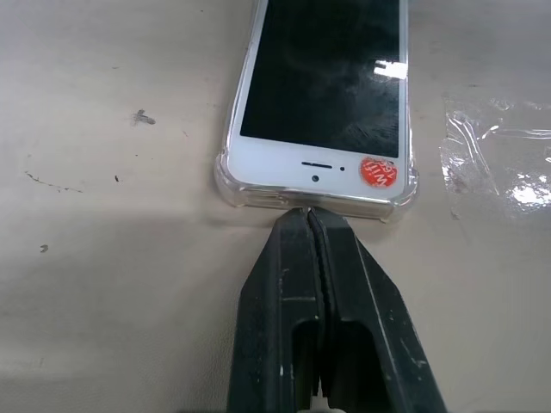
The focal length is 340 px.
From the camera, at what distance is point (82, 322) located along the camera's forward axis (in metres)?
0.09

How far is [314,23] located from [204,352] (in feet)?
0.38

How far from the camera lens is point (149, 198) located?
104mm

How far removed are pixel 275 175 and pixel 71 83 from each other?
81 millimetres

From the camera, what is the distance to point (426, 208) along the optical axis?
0.365 ft

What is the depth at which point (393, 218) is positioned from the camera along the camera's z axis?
0.349 ft

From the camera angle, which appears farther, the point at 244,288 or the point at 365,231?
the point at 365,231

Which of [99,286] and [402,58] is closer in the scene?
[99,286]

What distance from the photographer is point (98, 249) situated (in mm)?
97

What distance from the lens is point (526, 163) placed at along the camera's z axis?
0.392 feet

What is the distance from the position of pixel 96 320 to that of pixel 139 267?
1.7 cm

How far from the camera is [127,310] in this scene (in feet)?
0.30

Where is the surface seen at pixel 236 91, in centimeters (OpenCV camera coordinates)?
(-1.4, -4.1, 12.1)

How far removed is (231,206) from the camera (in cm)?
10.5

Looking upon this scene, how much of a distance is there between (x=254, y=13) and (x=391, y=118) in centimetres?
6.3

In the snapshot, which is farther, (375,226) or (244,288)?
(375,226)

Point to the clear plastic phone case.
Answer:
[225, 175]

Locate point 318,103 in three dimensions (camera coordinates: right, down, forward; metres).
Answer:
(0.014, -0.034, 0.112)
